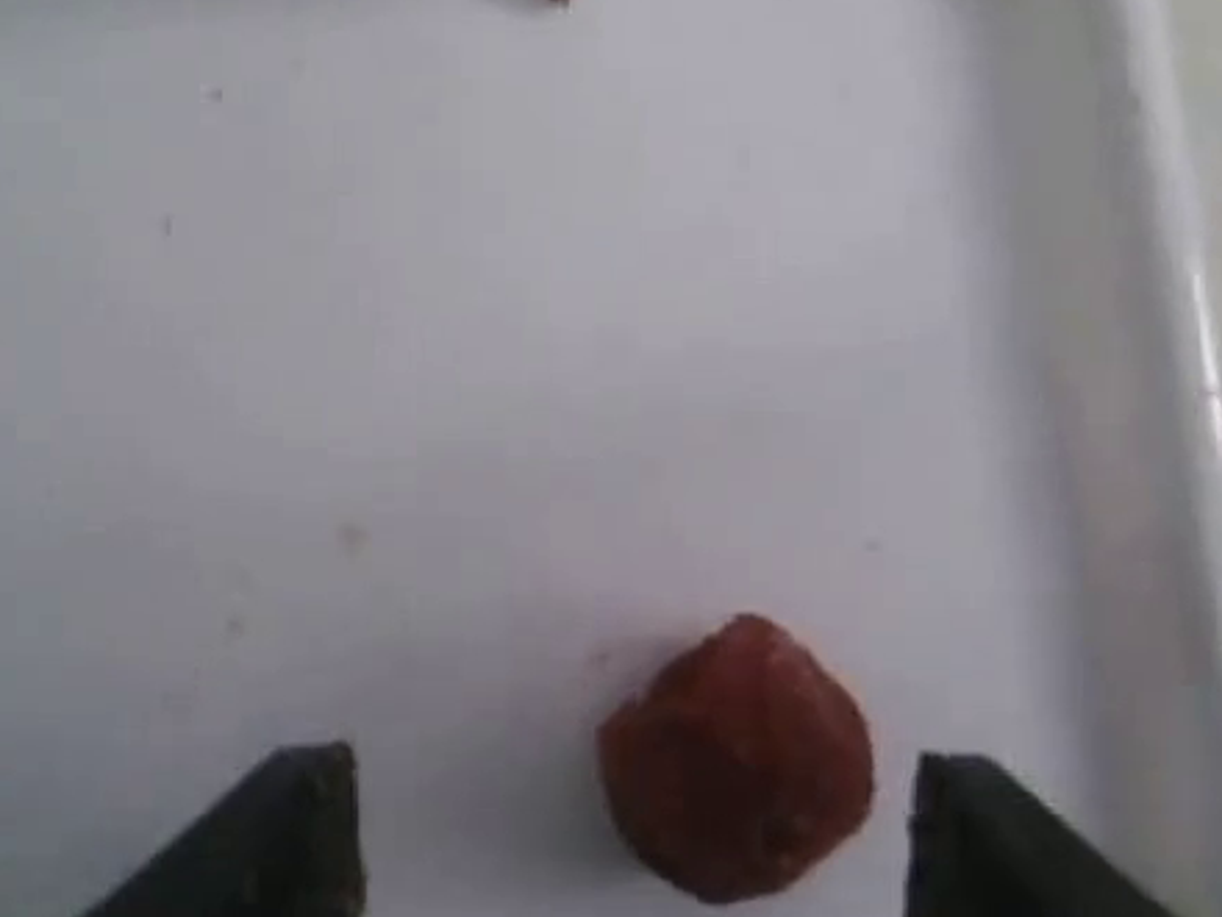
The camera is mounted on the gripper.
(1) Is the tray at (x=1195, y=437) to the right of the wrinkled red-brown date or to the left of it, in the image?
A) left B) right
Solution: B) right
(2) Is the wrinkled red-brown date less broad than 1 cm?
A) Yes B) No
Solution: B) No
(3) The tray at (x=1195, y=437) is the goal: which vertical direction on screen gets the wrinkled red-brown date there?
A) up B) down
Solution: A) up
